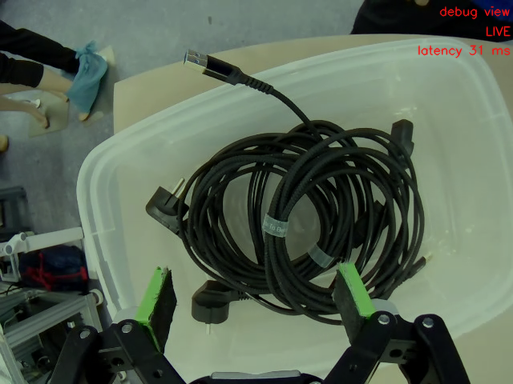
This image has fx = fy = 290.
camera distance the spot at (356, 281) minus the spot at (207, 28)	-1087 millimetres
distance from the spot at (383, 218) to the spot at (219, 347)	189 millimetres
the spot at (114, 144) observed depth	196 millimetres
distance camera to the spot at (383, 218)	225 millimetres
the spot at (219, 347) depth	247 millimetres
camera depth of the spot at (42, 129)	1420 millimetres
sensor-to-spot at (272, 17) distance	1147 millimetres
